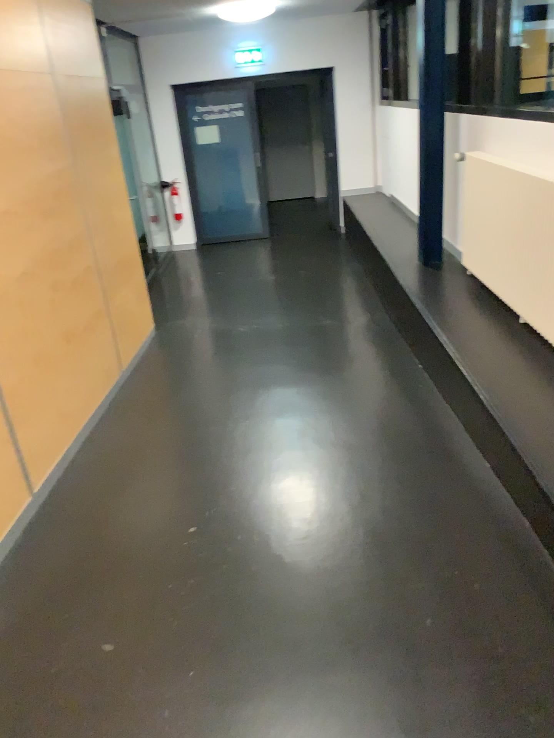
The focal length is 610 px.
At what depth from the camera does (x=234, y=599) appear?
2064mm

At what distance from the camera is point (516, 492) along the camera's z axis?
94.3 inches

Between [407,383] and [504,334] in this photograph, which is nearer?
[504,334]

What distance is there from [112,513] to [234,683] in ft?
3.71

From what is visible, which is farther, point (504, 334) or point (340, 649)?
point (504, 334)

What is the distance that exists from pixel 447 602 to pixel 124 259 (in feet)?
11.6

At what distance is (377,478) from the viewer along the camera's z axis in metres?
2.71

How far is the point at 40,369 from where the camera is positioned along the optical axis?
289 cm

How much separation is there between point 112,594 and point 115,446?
48.8 inches

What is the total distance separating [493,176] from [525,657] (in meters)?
2.57

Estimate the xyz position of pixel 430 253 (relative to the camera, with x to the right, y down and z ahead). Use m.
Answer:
(1.16, -0.81, 4.61)

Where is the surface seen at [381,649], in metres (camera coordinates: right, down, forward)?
(0.31, 0.85, 1.80)

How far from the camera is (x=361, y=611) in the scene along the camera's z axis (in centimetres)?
195

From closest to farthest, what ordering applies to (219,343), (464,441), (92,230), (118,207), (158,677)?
(158,677) → (464,441) → (92,230) → (118,207) → (219,343)

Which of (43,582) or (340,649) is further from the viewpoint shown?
(43,582)

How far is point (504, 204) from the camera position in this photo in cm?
327

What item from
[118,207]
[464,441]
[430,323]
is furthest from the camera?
[118,207]

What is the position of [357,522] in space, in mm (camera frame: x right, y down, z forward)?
(324, 636, 2414)

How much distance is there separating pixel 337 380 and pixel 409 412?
666mm

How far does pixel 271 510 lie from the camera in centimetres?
256

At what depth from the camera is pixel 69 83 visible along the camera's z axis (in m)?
3.75

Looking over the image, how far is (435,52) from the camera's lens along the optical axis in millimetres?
4242

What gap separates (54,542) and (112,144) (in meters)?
3.15
